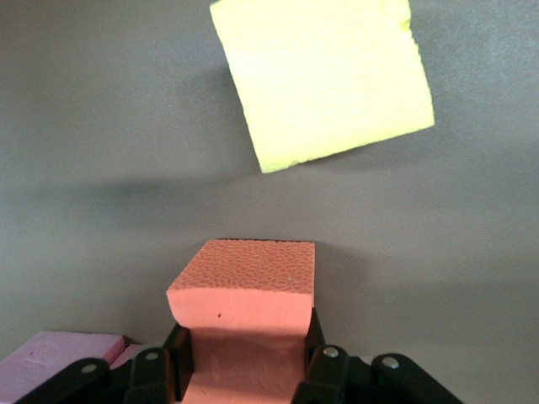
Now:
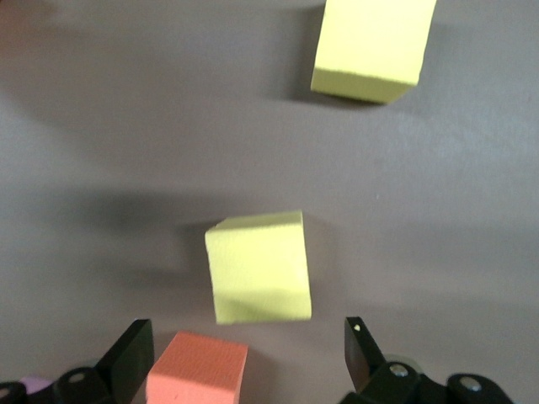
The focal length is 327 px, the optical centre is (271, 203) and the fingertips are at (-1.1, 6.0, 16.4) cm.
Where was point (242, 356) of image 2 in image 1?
[310, 253]
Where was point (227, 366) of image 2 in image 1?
[290, 265]
